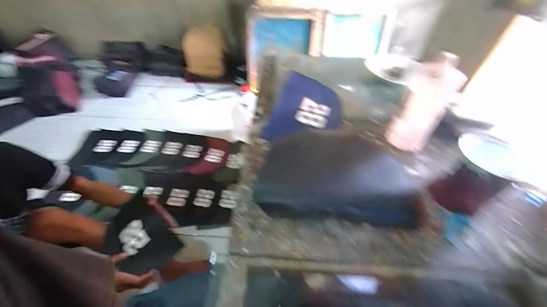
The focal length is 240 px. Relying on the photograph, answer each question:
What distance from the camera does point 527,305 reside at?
16.05 inches

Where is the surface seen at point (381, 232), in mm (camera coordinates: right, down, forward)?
(209, 153, 466)

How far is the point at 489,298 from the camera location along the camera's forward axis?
0.406m

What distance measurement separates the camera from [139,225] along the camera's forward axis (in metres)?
0.812

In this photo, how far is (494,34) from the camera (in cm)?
72.0

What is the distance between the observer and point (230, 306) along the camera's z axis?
397 millimetres

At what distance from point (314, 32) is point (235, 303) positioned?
5.452 feet

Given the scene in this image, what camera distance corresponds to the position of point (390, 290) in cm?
41.5

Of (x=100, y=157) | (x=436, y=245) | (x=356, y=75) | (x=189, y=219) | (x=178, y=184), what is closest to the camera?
(x=436, y=245)

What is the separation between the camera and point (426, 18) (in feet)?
5.892

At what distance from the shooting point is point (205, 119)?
1707 mm

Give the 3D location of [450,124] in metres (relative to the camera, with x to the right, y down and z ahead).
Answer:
(0.484, -0.079, 0.661)

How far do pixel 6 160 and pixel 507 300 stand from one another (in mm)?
1409

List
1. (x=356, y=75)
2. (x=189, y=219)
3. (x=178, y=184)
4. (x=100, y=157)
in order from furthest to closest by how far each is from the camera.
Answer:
(x=100, y=157) > (x=178, y=184) > (x=189, y=219) > (x=356, y=75)

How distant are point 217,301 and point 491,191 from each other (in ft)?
1.834

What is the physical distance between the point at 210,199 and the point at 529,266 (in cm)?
115.9

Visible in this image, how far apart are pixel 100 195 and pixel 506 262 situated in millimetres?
1216

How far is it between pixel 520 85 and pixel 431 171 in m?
0.516

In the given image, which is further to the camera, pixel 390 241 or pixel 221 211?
pixel 221 211

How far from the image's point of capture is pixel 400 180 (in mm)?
535

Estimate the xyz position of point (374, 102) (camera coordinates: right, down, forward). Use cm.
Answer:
(32.9, -16.9, 78.9)

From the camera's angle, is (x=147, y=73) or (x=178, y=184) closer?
(x=178, y=184)

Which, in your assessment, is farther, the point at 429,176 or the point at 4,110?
the point at 4,110
